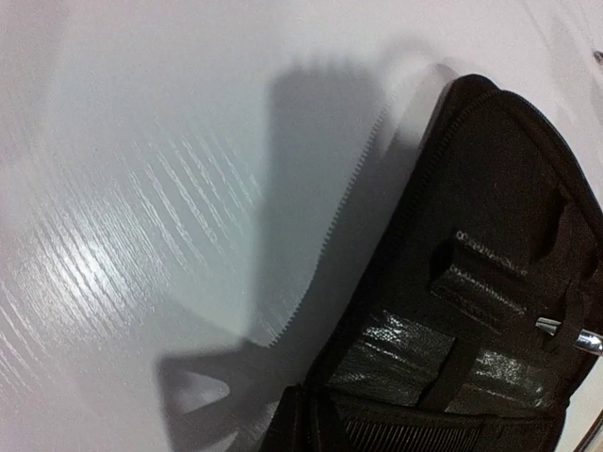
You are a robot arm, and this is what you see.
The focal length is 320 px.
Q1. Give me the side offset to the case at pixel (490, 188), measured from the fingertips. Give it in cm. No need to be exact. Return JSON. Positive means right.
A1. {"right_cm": 6}

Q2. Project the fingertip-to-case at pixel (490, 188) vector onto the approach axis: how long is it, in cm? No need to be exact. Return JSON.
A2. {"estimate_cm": 3}

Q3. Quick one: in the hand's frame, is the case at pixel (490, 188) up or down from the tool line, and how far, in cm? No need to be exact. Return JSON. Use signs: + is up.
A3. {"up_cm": 6}

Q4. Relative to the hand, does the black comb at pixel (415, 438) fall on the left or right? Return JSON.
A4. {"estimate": "right"}

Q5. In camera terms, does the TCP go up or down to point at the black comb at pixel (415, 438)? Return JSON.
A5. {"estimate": "down"}

